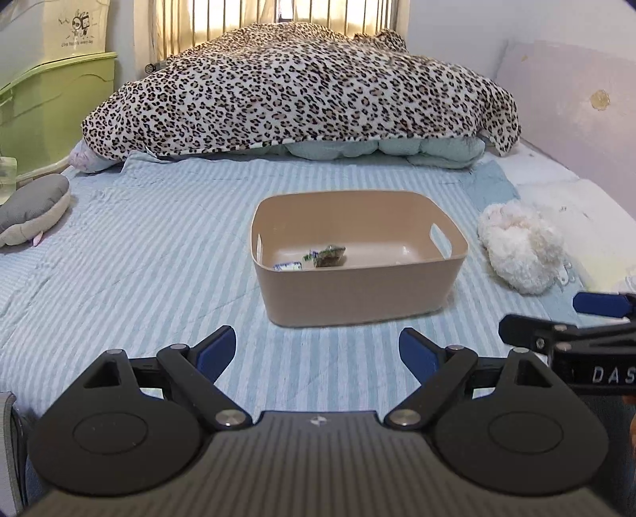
How much is the distance from the leopard-print blanket at pixel [301, 87] to the tan plastic bin at pixel [357, 294]?
68 cm
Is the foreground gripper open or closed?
Open
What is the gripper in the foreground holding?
Nothing
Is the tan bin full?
No, it is mostly empty, with just a couple of small items inside.
How far away from the viewer does the fluffy white plush at pixel [521, 250] sit?
44 cm
